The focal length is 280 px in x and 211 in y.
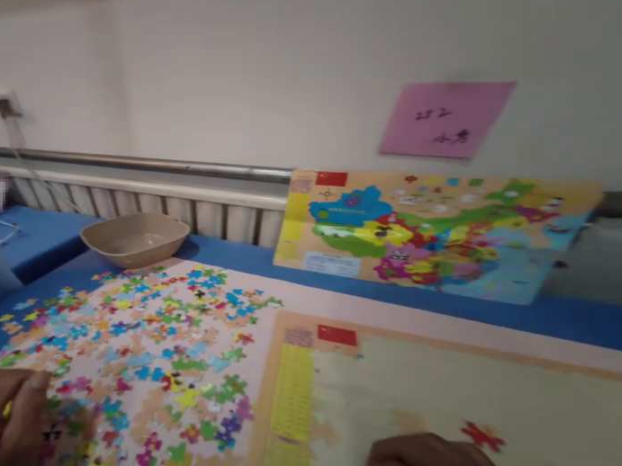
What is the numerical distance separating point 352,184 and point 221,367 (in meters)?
0.455

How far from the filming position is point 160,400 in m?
0.297

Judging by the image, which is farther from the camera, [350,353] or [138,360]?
[350,353]

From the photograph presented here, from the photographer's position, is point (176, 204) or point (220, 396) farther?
point (176, 204)

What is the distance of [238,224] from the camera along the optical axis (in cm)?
68.3

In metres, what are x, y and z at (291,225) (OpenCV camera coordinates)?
(-0.042, -0.022, 0.619)

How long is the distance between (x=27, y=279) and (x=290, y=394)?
1.766 feet

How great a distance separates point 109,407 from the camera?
0.271 meters

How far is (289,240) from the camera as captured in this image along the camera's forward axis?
0.628 meters

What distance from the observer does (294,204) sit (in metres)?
0.596

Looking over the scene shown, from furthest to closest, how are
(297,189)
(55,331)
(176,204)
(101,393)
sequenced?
1. (176,204)
2. (297,189)
3. (55,331)
4. (101,393)

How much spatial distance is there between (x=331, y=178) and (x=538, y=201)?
0.299m

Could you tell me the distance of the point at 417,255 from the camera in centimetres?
61.4

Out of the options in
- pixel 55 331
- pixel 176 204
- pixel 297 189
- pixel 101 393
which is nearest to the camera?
pixel 101 393

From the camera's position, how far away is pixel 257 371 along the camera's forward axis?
0.370 metres

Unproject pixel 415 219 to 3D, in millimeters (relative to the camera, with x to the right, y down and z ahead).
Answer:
(169, -31, 597)

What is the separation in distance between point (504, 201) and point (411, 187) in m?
0.126

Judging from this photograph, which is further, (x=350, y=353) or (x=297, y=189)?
(x=297, y=189)

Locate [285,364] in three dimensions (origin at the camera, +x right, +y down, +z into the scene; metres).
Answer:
(-0.033, 0.232, 0.390)

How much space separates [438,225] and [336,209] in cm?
16.4

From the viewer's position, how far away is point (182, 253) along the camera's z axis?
0.606m

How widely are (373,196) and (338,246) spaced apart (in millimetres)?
137

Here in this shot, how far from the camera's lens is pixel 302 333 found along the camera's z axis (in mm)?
447
